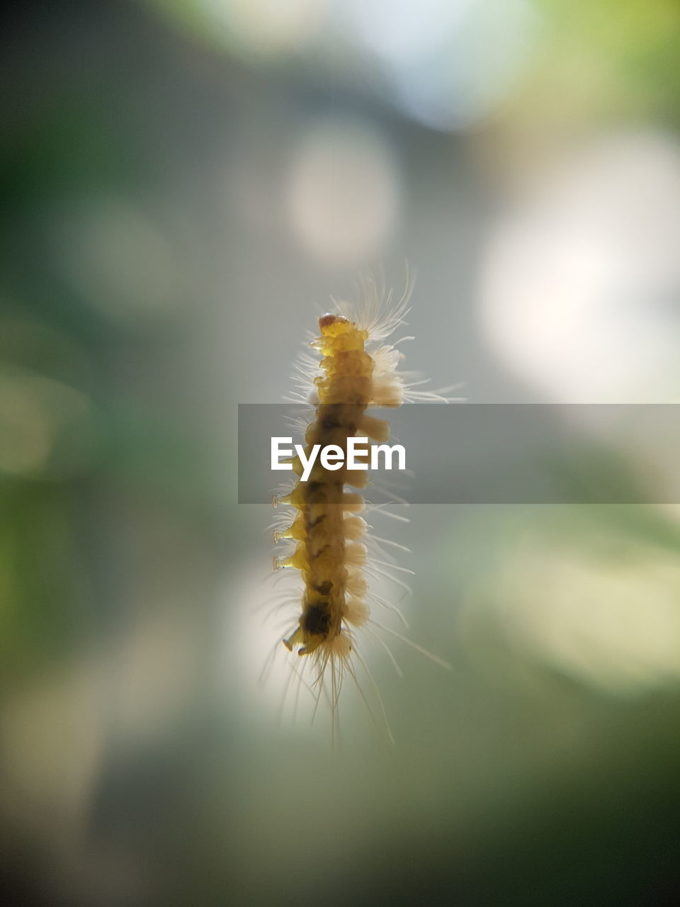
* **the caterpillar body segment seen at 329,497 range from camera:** 1.0 inches
